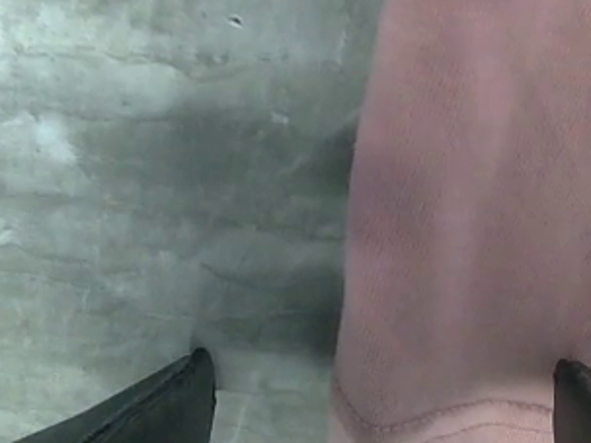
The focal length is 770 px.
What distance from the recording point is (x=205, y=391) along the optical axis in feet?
0.481

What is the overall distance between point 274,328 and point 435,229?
0.040 metres

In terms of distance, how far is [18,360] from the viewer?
0.153 meters

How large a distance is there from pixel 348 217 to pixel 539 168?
1.26 inches

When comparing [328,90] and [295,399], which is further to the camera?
[295,399]

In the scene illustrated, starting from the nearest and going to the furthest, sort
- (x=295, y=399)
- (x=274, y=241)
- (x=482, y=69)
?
(x=482, y=69) < (x=274, y=241) < (x=295, y=399)

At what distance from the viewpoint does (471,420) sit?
149 millimetres

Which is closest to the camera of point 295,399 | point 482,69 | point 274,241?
point 482,69

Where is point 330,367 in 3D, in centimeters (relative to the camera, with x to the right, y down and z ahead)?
(0.7, 2.9, 15.2)

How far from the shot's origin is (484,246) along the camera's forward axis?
128mm

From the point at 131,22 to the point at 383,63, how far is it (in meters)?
0.035

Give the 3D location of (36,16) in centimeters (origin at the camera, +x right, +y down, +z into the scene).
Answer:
(-3.5, -2.8, 11.2)

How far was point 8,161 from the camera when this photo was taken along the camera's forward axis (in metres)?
0.127

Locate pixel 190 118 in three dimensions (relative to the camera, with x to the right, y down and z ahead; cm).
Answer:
(-1.5, -1.5, 12.0)

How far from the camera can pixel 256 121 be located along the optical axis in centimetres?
12.0

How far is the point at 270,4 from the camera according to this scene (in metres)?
0.109

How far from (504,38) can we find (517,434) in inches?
3.38

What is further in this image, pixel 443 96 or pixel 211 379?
pixel 211 379

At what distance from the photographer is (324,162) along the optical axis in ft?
0.407

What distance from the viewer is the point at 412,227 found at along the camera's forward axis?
12.4 centimetres

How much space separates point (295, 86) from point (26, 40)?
37 mm

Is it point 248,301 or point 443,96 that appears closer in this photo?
point 443,96
